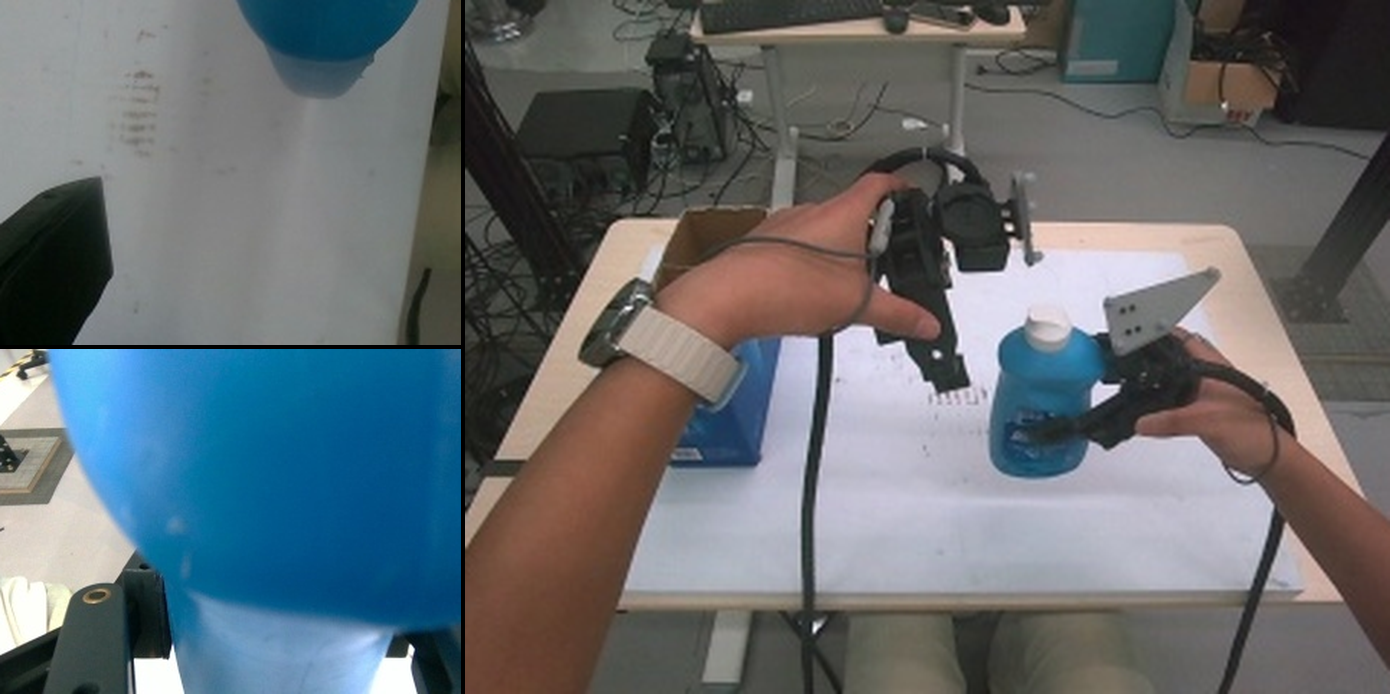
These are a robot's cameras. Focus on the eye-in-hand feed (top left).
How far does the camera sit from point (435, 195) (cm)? 47.7 centimetres
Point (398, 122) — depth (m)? 0.350 metres
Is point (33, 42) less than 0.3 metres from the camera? no
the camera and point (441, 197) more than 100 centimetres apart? no
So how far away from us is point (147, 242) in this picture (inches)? 15.4 inches
